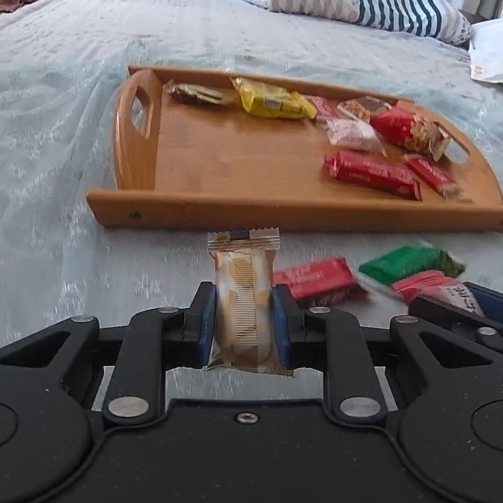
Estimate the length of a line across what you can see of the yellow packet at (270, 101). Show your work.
Actual size ≈ 8.4 cm
Endpoints: (237, 94), (317, 111)
Apparent size = √((317 − 237)² + (111 − 94)²) = 82 px
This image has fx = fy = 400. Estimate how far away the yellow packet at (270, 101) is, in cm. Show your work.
Distance = focal length × actual size / apparent size = 400 × 8.4 / 82 = 41.0 cm
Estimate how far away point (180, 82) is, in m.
0.428
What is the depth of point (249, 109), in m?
0.379
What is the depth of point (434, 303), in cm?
15.3
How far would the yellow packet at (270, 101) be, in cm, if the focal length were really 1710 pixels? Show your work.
Distance = focal length × actual size / apparent size = 1710 × 8.4 / 82 = 175.2 cm
